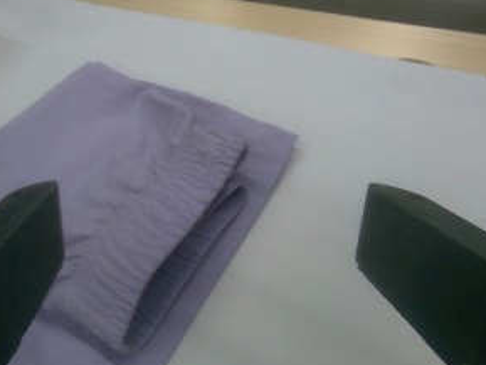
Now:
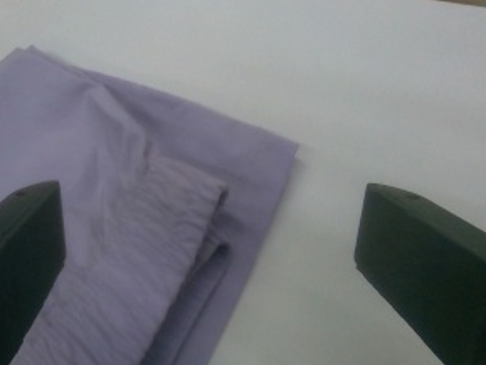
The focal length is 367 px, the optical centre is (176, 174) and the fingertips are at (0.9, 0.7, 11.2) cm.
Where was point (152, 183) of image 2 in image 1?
[194, 141]
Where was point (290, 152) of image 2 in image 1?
[292, 140]
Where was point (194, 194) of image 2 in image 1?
[225, 146]
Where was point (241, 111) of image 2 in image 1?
[257, 114]
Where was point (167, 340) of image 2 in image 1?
[197, 246]
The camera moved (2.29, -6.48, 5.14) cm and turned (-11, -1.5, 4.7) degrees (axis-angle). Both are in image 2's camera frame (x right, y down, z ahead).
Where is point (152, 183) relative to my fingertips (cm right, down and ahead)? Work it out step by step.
Same point in image 1: (194, 141)
Lens distortion: small
Corrected for the turn = (194, 141) rotated by (11, 1.5, -4.7) degrees = (199, 66)
Disparity in y = 66 - 183 = -117 px
Pixels from centre = 66 - 174 = -108 px
Depth = (focal length * move down - pixels from centre * move ahead) / disparity = (367 * (-6.48) - (-108) * 5.14) / (-117) = (-2378.16 - (-555.12)) / (-117) = -1823.04 / (-117) = 15.6 cm
Right of the camera = (x - centre x) * depth / focal length = (152 - 176) * 15.6 / 367 = -1.0 cm
Down from the camera = (y - centre y) * depth / focal length = (183 - 174) * 15.6 / 367 = 0.4 cm
From the fingertips = (right, down, depth) - fingertips = (-1.0, 0.4, 15.6) - (0.9, 0.7, 11.2) = (-1.9, -0.3, 4.4) cm
Between the fingers? no
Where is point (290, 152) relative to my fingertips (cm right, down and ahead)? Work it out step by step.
Same point in image 1: (292, 140)
Lens distortion: small
Corrected for the turn = (292, 140) rotated by (11, 1.5, -4.7) degrees = (301, 56)
Disparity in y = 56 - 152 = -96 px
Pixels from centre = 56 - 174 = -118 px
Depth = (focal length * move down - pixels from centre * move ahead) / disparity = (367 * (-6.48) - (-118) * 5.14) / (-96) = (-2378.16 - (-606.52)) / (-96) = -1771.64 / (-96) = 18.5 cm
Right of the camera = (x - centre x) * depth / focal length = (290 - 176) * 18.5 / 367 = 5.7 cm
Down from the camera = (y - centre y) * depth / focal length = (152 - 174) * 18.5 / 367 = -1.1 cm
From the fingertips = (right, down, depth) - fingertips = (5.7, -1.1, 18.5) - (0.9, 0.7, 11.2) = (4.8, -1.8, 7.3) cm
Between the fingers? no
